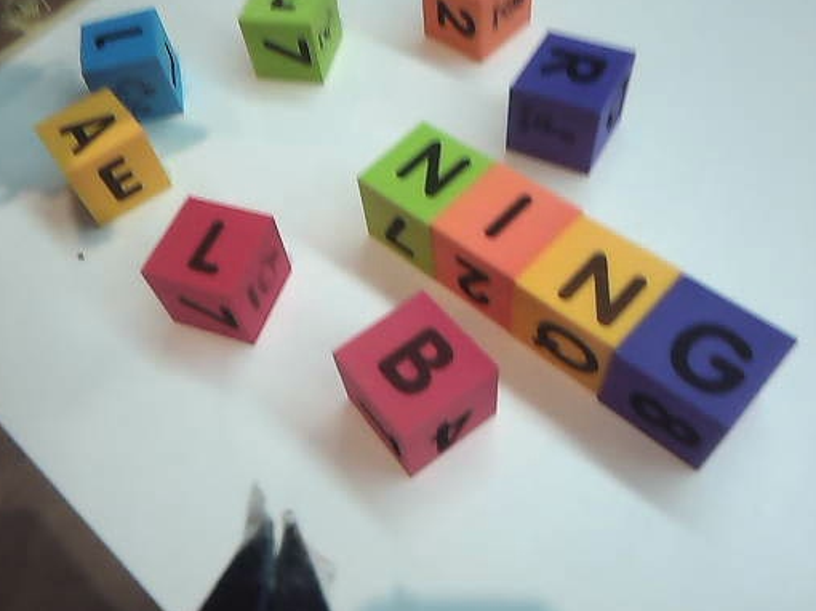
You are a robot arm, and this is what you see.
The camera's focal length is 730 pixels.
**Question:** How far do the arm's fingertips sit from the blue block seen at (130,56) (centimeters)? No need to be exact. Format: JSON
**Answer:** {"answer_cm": 41}

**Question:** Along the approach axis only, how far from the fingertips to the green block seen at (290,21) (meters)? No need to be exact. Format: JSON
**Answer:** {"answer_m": 0.40}

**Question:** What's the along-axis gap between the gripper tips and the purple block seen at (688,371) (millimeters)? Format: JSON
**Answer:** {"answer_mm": 163}

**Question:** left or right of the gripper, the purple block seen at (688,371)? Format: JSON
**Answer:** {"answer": "right"}

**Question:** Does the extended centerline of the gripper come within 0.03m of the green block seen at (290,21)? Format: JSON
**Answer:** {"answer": false}

